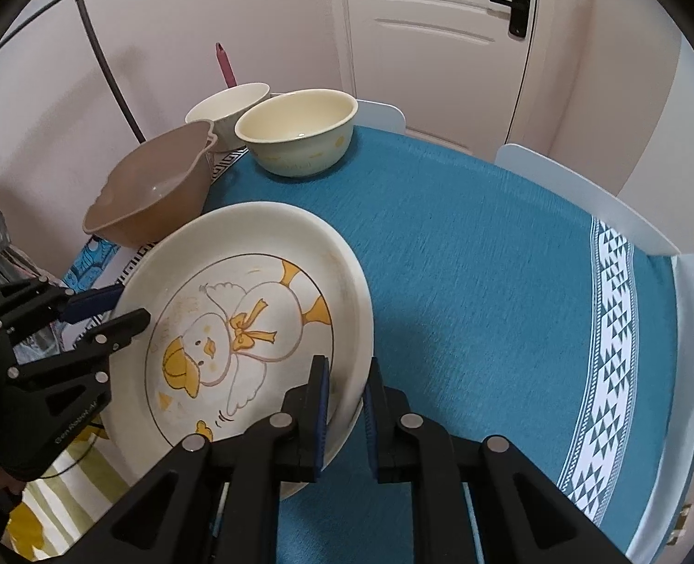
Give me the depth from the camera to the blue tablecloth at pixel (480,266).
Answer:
0.202 m
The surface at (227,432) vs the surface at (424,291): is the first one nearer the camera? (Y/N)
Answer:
Y
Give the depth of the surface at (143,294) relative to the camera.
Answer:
0.139 m
